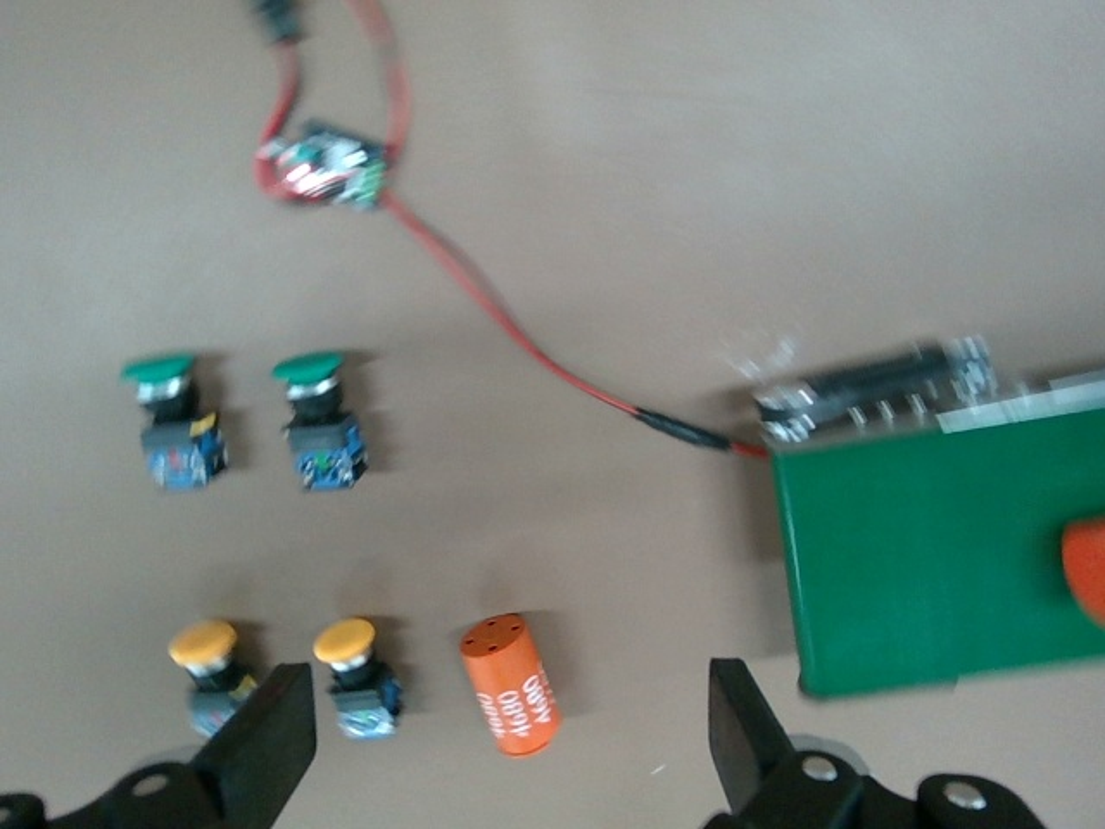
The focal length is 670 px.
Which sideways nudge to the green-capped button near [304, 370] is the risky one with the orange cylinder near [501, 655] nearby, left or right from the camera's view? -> Right
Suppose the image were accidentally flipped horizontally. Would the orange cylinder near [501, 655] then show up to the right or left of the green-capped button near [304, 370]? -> Left
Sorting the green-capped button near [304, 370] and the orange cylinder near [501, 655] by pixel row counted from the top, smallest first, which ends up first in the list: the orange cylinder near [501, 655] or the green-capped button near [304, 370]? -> The green-capped button
